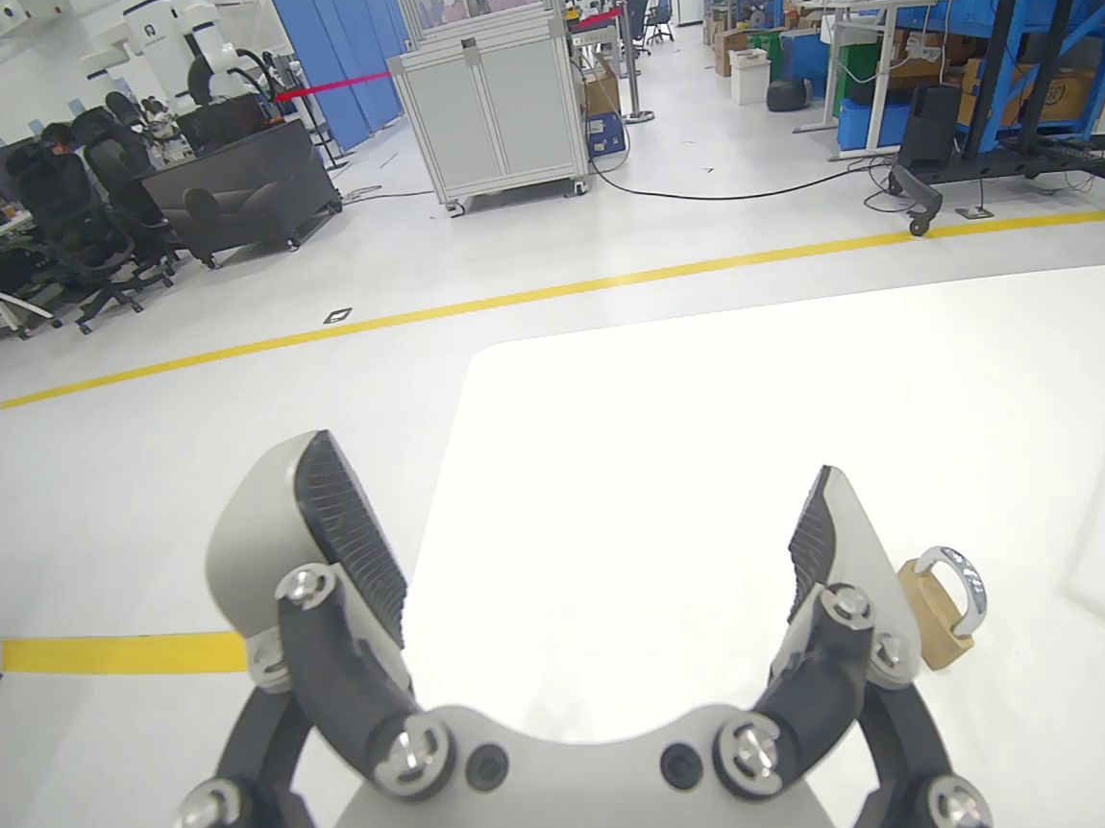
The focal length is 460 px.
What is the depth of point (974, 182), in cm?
200.2
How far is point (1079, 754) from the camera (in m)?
0.181
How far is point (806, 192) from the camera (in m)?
2.206
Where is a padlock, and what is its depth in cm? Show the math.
Position in the image: (939, 613)
Opposite edges: (931, 549), (963, 655)
Apparent span = sqrt((963 - 931)**2 + (655 - 549)**2) = 111 px
Actual span ~ 4.9 cm
Depth = focal length * actual span / apparent span = 460 * 4.9 / 111 = 20.3 cm
